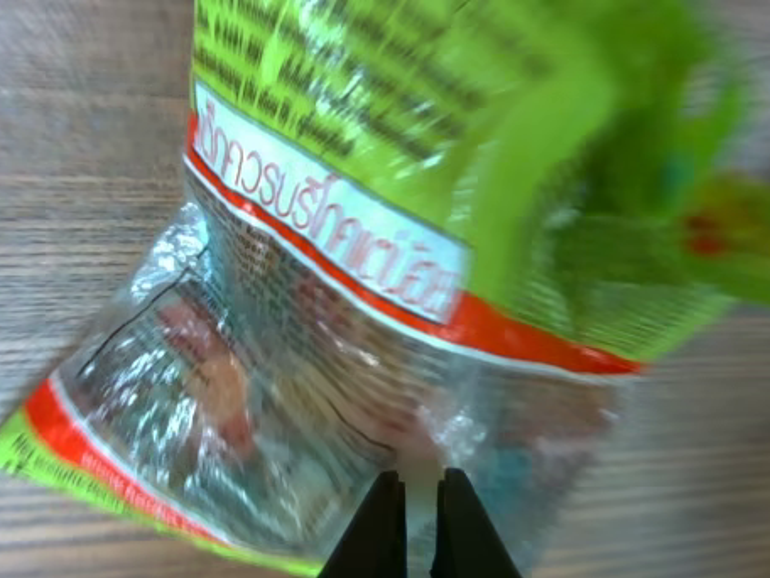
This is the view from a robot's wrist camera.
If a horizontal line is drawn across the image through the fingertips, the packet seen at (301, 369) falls above it.
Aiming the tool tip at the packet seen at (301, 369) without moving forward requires 26 mm left and 7 mm up.
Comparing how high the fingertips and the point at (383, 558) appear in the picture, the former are higher.
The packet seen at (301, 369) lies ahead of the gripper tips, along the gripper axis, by 30 mm.
